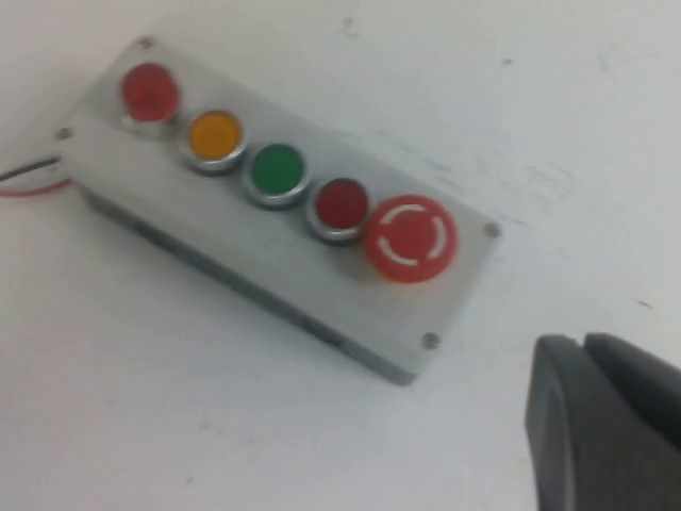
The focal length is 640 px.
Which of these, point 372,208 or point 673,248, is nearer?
point 372,208

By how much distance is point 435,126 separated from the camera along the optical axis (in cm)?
38.7

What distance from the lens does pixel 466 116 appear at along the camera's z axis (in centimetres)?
39.2

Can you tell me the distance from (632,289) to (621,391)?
30.3 centimetres

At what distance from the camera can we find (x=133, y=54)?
312 mm

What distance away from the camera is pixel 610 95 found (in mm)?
403

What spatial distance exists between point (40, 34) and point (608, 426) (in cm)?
42.1

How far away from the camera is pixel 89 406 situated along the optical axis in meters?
0.32

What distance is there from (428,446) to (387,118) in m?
0.19

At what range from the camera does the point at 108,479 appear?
0.993 ft

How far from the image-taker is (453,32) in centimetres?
41.4

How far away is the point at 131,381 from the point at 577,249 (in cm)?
24.9

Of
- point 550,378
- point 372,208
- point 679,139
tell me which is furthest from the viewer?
point 679,139

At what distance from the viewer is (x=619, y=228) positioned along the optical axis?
1.210 feet

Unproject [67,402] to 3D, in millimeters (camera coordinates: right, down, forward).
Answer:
(-129, 68, 315)

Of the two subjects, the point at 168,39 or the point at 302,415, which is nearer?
the point at 302,415

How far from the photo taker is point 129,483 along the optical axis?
0.30 metres

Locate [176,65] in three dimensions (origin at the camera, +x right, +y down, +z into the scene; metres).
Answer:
(-0.075, -0.095, 0.311)

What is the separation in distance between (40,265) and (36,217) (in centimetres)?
2.9

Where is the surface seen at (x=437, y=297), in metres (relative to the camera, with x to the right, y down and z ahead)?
(0.045, 0.015, 0.274)

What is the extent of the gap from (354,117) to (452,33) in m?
0.09

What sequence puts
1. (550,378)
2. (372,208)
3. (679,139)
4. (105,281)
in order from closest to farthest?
(550,378) < (372,208) < (105,281) < (679,139)

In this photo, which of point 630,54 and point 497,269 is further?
point 630,54
